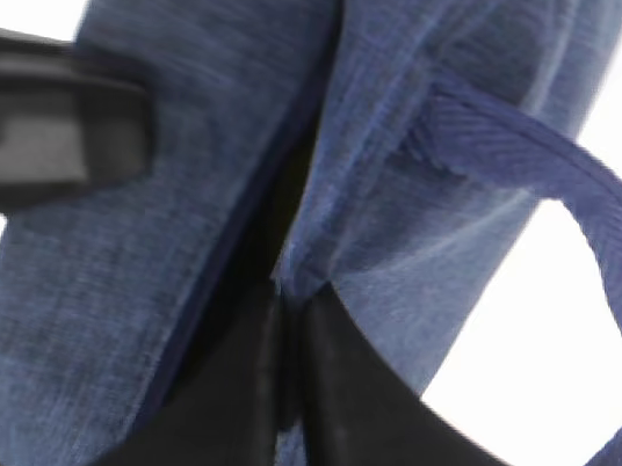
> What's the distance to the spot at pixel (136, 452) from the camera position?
roughly 2.6 in
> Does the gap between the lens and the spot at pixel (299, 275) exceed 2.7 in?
yes
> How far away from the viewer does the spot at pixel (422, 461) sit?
roughly 2.5 in
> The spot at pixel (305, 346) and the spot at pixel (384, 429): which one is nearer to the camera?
the spot at pixel (384, 429)
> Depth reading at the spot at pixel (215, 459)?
roughly 2.5 in
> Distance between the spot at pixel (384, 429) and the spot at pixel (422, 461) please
roughly 0.3 in
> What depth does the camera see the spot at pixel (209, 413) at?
roughly 2.9 in
